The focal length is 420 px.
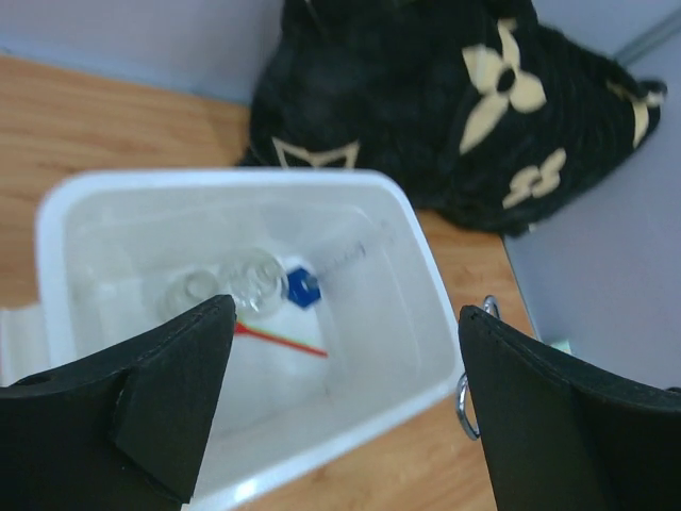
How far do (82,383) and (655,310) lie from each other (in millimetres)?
865

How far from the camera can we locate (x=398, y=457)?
0.533 metres

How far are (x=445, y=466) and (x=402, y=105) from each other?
47.3cm

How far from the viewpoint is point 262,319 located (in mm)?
494

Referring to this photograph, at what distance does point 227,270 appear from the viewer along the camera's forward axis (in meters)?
0.450

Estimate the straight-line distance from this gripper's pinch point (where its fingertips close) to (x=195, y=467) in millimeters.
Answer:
67

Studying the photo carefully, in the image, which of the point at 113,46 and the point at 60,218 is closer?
the point at 60,218

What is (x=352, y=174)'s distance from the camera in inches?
16.35

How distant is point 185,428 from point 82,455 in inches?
1.75

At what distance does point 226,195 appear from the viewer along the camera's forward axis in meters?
0.344

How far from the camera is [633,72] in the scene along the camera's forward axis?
72.3cm

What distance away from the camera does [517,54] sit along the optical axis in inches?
19.46

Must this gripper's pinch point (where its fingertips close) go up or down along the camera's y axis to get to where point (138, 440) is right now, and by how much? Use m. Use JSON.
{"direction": "down", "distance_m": 0.019}

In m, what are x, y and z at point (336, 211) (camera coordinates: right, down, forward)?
(-0.011, -0.052, 0.454)

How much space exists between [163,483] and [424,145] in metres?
0.468

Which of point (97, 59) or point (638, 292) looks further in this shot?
point (638, 292)

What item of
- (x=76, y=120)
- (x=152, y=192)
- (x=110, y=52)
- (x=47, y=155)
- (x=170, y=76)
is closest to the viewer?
(x=152, y=192)

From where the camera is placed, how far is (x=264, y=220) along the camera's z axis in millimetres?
418

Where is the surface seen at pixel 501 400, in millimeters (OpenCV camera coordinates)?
(40, 37, 108)

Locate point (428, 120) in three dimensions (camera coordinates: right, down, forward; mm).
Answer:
(93, -159, 477)

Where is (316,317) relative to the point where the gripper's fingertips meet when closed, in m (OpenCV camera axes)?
(-0.039, 0.057, 0.390)

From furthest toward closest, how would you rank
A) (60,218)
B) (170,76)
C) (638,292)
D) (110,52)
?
(638,292) → (170,76) → (110,52) → (60,218)

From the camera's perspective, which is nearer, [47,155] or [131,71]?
[47,155]

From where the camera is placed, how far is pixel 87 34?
46.7cm

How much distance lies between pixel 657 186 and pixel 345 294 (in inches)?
23.01

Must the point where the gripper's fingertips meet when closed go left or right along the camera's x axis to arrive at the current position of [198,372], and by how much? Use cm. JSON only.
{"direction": "left", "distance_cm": 4.1}

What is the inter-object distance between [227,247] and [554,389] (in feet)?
1.333
